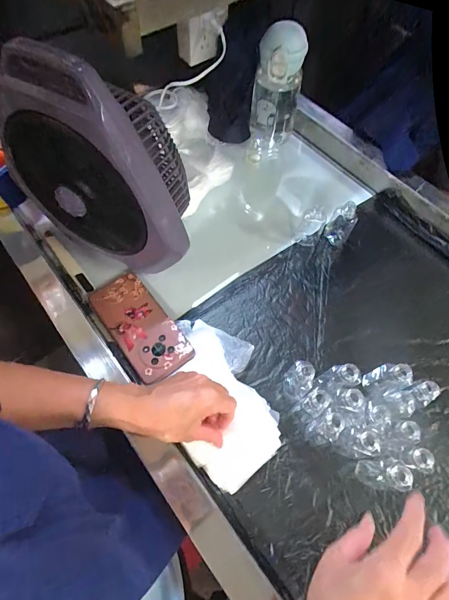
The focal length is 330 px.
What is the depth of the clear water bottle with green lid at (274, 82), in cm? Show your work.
Edges: (288, 20), (267, 156)
Real size parallel to the image plane ≈ 23.9 cm
Apparent size = √((288 − 267)² + (156 − 20)²) = 138 px
Depth = focal length × real size / apparent size = 330 × 23.9 / 138 = 57.2 cm
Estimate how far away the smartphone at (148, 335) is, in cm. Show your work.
Edges: (109, 281), (172, 374)
Real size parallel to the image plane ≈ 15.4 cm
Apparent size = √((172 − 109)² + (374 − 281)²) = 112 px
Depth = focal length × real size / apparent size = 330 × 15.4 / 112 = 45.4 cm
